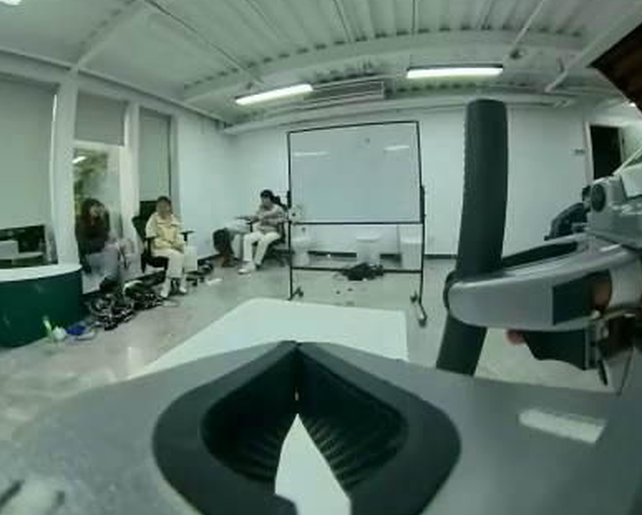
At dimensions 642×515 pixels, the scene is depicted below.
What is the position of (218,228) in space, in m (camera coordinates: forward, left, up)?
(4.315, 1.886, 0.510)

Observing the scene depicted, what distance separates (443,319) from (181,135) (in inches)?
165.89

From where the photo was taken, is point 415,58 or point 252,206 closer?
point 415,58

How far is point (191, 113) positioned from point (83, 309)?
332.6cm

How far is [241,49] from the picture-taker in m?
2.141

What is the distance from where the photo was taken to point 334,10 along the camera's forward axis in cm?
165.0

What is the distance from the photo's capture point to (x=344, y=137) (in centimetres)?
201.2

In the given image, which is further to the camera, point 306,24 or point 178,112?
point 178,112

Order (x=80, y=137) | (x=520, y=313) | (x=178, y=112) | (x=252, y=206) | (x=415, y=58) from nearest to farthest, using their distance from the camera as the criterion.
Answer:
(x=520, y=313) < (x=80, y=137) < (x=415, y=58) < (x=178, y=112) < (x=252, y=206)

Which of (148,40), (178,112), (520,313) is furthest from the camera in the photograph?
(178,112)

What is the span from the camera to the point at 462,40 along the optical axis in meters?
1.873

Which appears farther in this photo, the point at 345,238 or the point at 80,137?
the point at 345,238

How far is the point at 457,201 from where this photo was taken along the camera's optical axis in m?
3.603

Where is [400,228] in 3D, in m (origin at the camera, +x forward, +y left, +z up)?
(3.844, -1.252, 0.437)

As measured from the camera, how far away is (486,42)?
180.5 centimetres

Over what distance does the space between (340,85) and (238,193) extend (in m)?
2.715

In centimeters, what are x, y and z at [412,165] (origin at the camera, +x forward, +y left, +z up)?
(196.1, -77.9, 75.4)

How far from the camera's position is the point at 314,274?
3324mm

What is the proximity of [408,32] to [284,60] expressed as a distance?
1.473 m

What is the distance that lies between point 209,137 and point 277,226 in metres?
2.129

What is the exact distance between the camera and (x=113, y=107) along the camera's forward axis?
217.9cm

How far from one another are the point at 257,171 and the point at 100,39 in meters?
3.240

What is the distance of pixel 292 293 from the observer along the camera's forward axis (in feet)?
8.074
